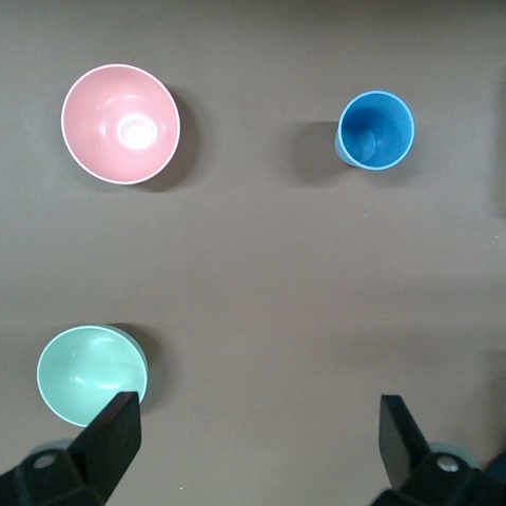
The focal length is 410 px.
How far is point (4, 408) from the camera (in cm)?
56.2
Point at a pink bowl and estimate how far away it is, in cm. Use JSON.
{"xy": [120, 118], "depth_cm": 51.0}
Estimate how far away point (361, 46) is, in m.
0.523
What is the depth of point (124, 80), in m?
0.482
